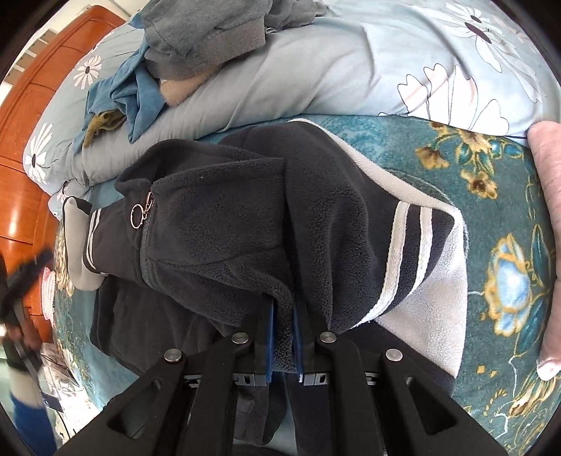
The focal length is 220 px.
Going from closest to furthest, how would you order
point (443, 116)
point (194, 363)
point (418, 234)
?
point (194, 363), point (418, 234), point (443, 116)

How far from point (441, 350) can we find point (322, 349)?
12.6 centimetres

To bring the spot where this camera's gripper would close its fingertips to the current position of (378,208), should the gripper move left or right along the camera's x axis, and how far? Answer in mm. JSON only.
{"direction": "right", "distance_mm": 64}

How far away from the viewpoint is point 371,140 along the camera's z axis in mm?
170

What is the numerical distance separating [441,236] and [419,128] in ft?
0.381

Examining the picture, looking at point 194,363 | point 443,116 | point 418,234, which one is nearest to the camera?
point 194,363

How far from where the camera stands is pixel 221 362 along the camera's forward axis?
0.062 meters

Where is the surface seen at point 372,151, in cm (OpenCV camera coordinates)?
(8.2, -8.0, 16.8)

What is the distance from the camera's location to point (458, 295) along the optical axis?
11.8cm

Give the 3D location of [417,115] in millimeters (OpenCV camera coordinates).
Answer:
(133, -120, 151)

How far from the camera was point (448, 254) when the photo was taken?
0.397 feet

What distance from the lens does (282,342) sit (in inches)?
3.96

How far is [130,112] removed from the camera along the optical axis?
0.758 feet

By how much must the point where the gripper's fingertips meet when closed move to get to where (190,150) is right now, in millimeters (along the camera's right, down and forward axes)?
(-76, -111, 28)

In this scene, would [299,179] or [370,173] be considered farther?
[370,173]

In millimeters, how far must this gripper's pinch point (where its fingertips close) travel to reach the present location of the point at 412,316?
99

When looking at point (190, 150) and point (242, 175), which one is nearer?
point (242, 175)

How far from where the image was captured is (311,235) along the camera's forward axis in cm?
10.8

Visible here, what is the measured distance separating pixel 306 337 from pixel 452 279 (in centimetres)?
12.9

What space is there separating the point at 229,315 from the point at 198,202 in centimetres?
6.9

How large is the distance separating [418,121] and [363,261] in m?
0.164

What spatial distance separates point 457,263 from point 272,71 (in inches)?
9.45

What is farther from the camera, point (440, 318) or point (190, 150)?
point (190, 150)

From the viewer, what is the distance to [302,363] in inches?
2.62

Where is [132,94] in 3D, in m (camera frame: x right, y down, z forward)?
(-0.227, -0.223, 0.213)

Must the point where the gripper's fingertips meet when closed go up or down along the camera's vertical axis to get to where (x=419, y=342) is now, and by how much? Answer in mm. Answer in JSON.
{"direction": "down", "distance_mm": 41}

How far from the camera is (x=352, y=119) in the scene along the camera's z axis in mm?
179
